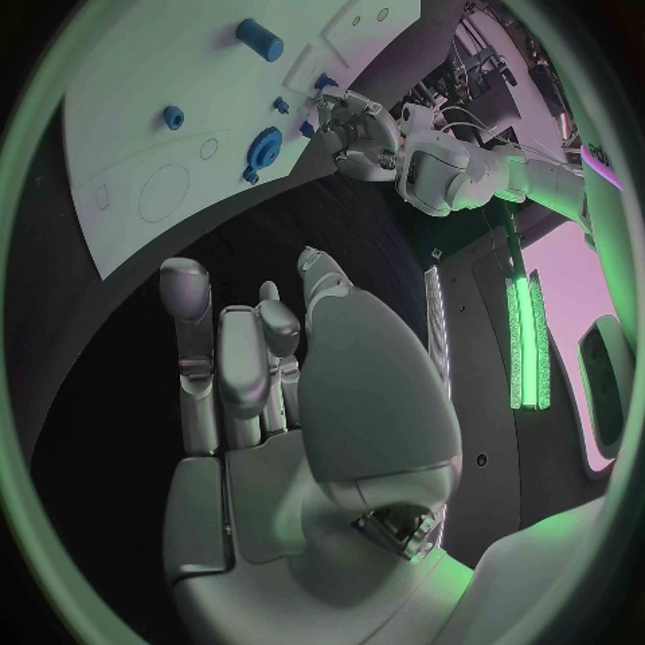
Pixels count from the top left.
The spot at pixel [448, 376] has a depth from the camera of 132.8 cm.
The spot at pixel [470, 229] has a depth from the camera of 190.5 cm.
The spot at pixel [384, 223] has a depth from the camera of 200.3 cm.
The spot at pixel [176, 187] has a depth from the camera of 14.1 cm.
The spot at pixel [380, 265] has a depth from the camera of 164.6 cm.
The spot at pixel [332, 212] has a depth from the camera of 132.6 cm.
